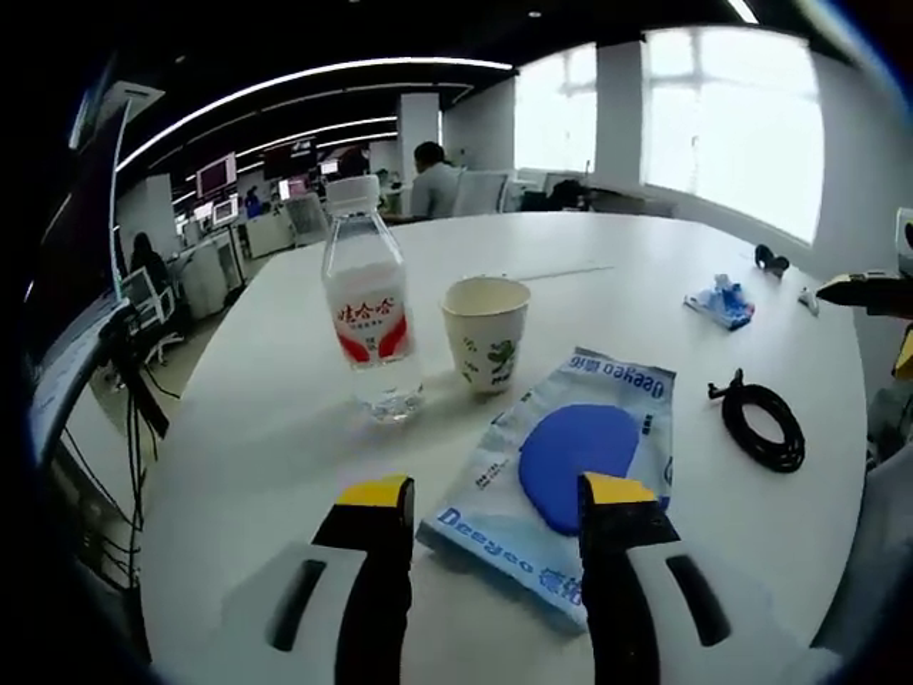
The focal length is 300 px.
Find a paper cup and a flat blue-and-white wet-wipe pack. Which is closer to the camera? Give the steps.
Paper cup: at (485, 331), depth ≈ 20.9 cm
Flat blue-and-white wet-wipe pack: at (500, 524), depth ≈ 15.0 cm
Compare the depths: 15.0 < 20.9
Closer to the camera: flat blue-and-white wet-wipe pack
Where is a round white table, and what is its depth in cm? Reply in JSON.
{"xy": [286, 428], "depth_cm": 21.5}
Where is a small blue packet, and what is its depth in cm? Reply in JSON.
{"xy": [721, 301], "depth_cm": 34.7}
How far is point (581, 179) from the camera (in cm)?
271.9
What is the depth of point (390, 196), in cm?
271.0
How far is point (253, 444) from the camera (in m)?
0.196
